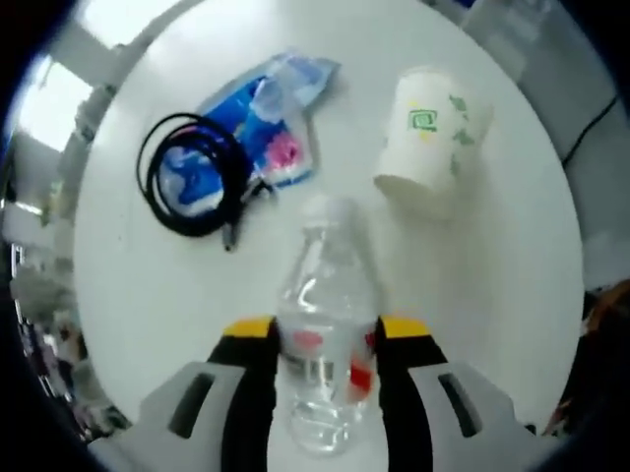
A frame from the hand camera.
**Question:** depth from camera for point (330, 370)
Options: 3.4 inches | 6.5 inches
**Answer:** 3.4 inches

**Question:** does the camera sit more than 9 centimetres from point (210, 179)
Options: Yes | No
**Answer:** Yes

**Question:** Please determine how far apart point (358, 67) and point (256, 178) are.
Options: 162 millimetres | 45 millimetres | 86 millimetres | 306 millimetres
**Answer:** 162 millimetres

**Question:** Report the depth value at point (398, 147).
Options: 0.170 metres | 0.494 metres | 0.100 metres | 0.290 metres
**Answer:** 0.100 metres

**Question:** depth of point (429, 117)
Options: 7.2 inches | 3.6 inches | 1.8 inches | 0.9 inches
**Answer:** 3.6 inches

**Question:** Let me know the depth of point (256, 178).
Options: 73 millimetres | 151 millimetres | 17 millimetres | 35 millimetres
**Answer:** 151 millimetres

